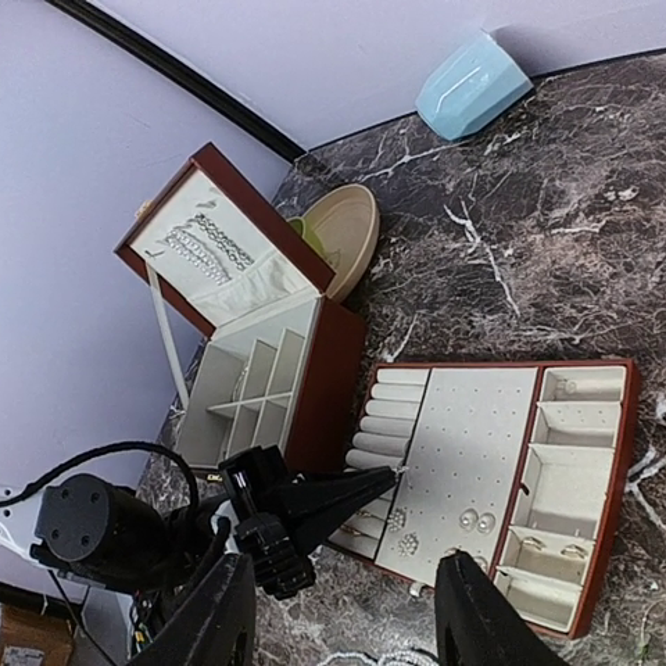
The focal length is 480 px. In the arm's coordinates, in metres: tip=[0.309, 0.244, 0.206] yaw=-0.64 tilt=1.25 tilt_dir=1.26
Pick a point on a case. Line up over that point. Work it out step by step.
Case: at (512, 451)
Where the gripper would land: (596, 592)
Offset right in the picture ≈ -0.032 m
Offset up in the picture ≈ 0.093 m
Picture right, in the arm's axes = (cos(yaw), sin(yaw)) = (cos(-0.64), sin(-0.64)) = (0.802, -0.597)
Picture up, in the arm's axes = (-sin(yaw), cos(yaw)) = (0.597, 0.802)
Move = offset right × picture right + offset up × picture up = -0.032 × (0.802, -0.597) + 0.093 × (0.597, 0.802) = (0.030, 0.094) m
Goal = tip + move = (0.309, 0.244) + (0.030, 0.094) = (0.339, 0.338) m
Distance to move = √(0.030² + 0.094²) = 0.099 m
Lined up already (within 0.02 m)? 0.099 ≥ 0.02, so no
